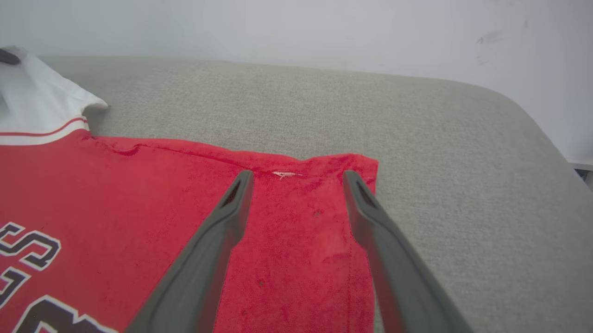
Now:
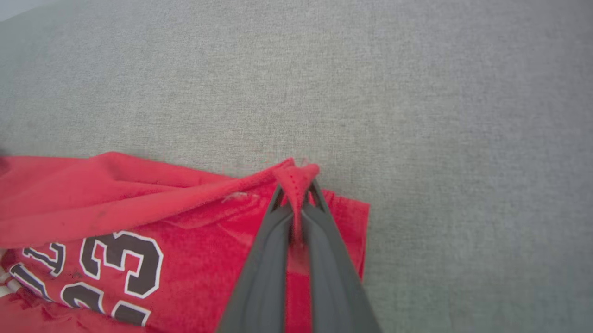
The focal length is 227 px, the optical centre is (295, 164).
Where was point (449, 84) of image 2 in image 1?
[430, 195]
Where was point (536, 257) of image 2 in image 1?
out of view
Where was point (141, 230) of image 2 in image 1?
[107, 314]
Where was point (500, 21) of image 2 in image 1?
[460, 152]
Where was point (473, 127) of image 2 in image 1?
[455, 234]
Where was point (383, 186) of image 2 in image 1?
hidden
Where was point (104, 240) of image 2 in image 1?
[52, 322]
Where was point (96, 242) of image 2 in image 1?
[40, 323]
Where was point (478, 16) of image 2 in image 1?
[444, 147]
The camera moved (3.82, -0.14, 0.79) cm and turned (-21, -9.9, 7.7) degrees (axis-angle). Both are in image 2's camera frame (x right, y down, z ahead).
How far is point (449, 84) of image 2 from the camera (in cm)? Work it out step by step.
Same point in image 1: (430, 195)
Lens distortion: small
Corrected for the turn = (430, 195) rotated by (21, 9.9, -7.7) degrees = (494, 84)
Disparity in x = 494 − 449 = 45 px
Pixels from centre = 494 − 295 = 199 px
Depth = (focal length × move right − pixels from centre × move ahead) ÷ disparity = (227 × 3.82 − 199 × 0.79) ÷ 45 = (867.14 − 157.21) ÷ 45 = 709.93 ÷ 45 = 15.8 cm
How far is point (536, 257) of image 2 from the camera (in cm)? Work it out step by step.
Same point in image 1: out of view, so can't triangulate
Estimated depth ≈ 12.3 cm
